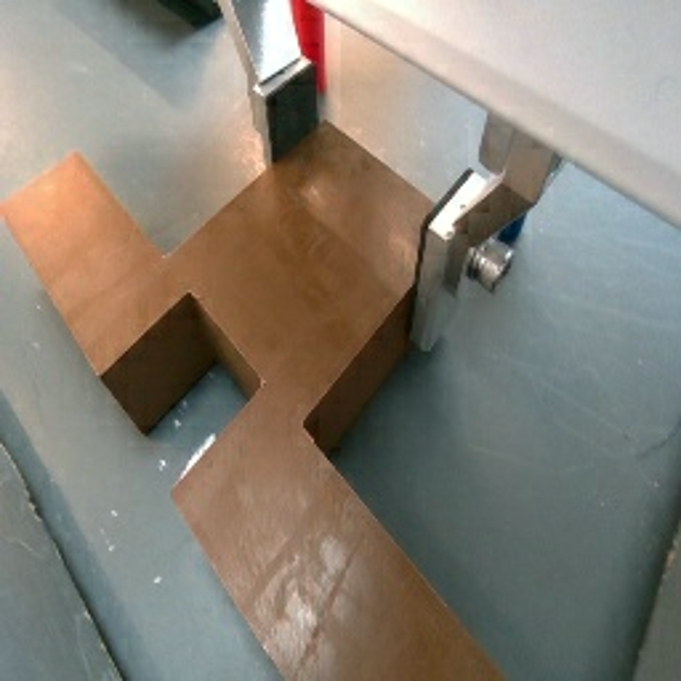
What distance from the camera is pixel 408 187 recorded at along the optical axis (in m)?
0.145

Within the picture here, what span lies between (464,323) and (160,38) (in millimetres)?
212

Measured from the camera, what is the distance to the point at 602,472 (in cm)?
12.8

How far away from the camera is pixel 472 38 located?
68 mm

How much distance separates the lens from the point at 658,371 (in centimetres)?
14.2

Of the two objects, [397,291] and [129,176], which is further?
[129,176]

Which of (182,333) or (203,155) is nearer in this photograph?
(182,333)

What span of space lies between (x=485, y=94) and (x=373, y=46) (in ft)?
0.600

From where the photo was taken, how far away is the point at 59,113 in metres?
0.211

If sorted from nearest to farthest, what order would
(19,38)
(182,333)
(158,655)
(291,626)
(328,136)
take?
1. (291,626)
2. (158,655)
3. (182,333)
4. (328,136)
5. (19,38)

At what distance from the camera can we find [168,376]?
0.138 metres

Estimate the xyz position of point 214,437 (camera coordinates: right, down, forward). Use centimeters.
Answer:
(-3.9, 2.4, 13.6)

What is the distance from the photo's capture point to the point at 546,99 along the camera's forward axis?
0.064 metres

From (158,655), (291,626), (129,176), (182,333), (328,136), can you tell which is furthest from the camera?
(129,176)

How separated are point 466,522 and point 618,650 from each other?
0.143 ft

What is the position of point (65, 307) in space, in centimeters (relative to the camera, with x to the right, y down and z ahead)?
(-8.3, -0.8, 12.8)

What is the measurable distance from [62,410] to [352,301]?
0.341 ft

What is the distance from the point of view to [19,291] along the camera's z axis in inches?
6.45

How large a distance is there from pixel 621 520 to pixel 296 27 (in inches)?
7.62

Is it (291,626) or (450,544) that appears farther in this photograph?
(450,544)

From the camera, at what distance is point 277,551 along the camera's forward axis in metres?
0.095

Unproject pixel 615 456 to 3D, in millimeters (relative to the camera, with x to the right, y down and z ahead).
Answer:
(89, 28, 130)
